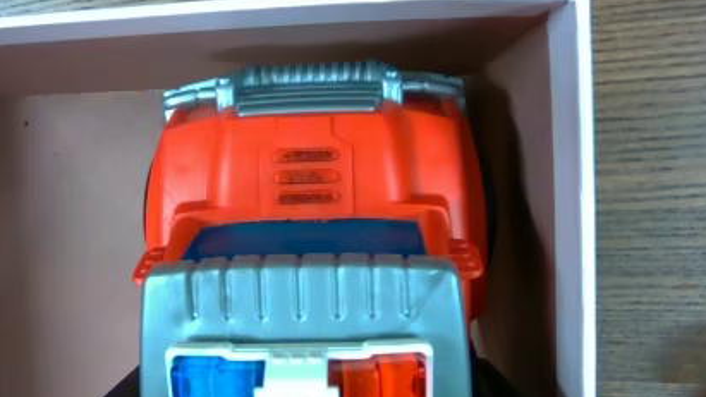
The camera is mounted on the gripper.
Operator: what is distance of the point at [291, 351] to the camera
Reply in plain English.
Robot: From where the picture was taken, the point at [291, 351] is about 0.069 m away.
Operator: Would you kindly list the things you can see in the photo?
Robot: A toy vehicle, an open box, a wooden surface
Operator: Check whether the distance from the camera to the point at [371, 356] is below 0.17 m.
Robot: yes
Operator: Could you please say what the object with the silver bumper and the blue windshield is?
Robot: It is a red toy vehicle.
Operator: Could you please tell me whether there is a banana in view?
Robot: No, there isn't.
